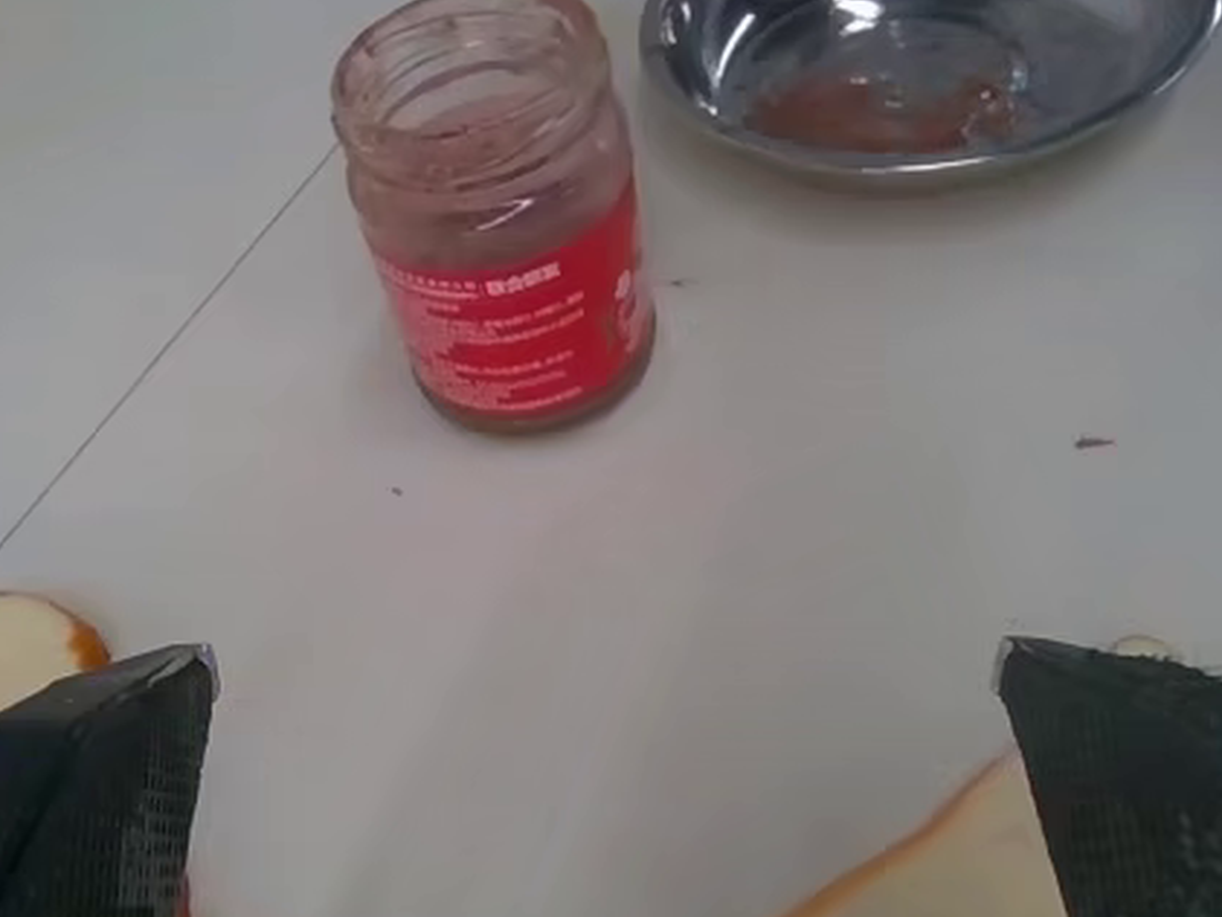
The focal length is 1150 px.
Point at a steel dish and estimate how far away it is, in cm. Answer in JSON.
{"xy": [933, 21], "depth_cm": 31.5}
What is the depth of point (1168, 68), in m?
0.259
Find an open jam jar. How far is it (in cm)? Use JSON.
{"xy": [494, 207], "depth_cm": 20.9}
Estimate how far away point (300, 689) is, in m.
0.235
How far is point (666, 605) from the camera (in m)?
0.229
